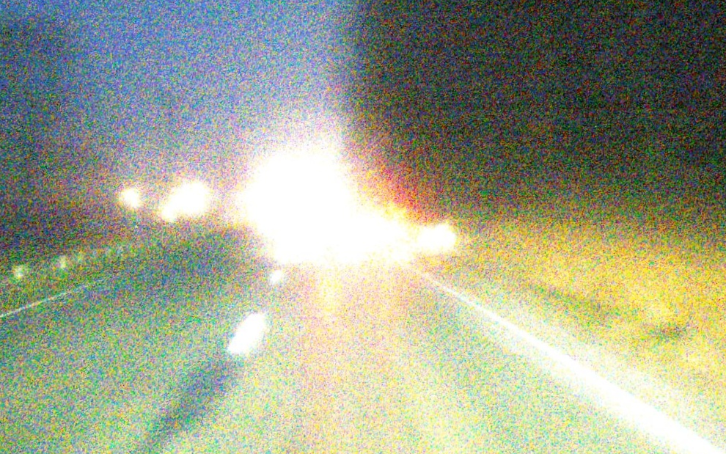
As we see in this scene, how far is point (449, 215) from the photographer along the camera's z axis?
3525cm

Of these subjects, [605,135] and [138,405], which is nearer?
[138,405]

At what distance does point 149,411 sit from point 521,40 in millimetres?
28662

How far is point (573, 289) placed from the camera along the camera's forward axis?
816 inches

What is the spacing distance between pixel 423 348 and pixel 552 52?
23862mm

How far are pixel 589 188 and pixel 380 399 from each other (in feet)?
71.1

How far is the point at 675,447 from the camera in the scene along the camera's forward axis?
8344 mm

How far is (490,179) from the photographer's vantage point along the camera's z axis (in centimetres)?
5005

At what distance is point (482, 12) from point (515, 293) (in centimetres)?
1633

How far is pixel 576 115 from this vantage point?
3201cm

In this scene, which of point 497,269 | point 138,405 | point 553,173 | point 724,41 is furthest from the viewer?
point 553,173

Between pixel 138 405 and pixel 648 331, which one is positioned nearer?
pixel 138 405

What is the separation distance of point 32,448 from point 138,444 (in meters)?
0.70

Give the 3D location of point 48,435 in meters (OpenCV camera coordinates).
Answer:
(-2.28, 1.44, 8.67)

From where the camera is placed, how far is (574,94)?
2976 cm

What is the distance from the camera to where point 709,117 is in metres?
22.0

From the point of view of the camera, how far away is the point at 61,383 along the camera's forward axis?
11027mm

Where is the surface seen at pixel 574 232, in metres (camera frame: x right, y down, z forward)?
(5.16, 0.13, 28.77)

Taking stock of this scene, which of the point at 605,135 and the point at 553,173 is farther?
the point at 553,173

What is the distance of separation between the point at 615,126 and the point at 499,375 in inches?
753

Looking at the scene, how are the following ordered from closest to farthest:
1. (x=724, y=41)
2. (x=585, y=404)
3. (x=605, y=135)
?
1. (x=585, y=404)
2. (x=724, y=41)
3. (x=605, y=135)

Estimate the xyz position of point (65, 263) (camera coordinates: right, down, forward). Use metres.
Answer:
(-6.56, 0.77, 26.28)

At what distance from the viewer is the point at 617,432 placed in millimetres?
8659
